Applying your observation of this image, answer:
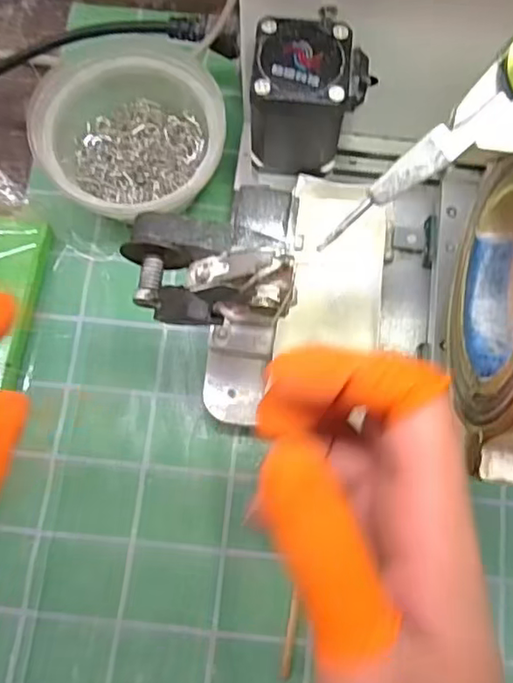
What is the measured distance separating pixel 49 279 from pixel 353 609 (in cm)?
25.6

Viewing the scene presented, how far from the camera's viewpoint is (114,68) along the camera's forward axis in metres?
0.32

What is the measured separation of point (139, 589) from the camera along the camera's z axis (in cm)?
30.0

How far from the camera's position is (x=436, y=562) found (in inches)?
6.27

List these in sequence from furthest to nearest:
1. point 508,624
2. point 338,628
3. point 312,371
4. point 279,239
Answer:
point 508,624, point 279,239, point 312,371, point 338,628

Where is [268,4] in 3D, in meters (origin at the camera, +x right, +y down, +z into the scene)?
(0.006, -0.152, 0.272)

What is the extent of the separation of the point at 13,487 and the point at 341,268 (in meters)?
0.20

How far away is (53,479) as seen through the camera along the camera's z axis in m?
0.31

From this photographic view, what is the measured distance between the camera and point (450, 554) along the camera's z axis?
0.16 m

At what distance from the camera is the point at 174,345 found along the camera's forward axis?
330 millimetres

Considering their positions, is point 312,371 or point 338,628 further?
point 312,371

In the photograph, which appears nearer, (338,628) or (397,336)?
(338,628)

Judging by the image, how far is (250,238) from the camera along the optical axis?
0.686 feet

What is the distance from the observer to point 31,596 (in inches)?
11.73

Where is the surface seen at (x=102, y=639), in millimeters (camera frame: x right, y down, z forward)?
(-75, 145, 292)

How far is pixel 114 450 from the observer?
316mm

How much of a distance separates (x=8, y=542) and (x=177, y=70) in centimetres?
26.0

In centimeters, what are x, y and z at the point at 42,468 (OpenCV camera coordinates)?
(-11.0, 6.5, 31.0)

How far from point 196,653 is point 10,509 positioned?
0.12 m

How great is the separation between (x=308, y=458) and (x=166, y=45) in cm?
26.3

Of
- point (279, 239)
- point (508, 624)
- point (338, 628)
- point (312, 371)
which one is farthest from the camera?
point (508, 624)

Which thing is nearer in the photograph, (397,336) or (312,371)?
(312,371)

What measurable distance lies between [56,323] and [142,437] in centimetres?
7.9
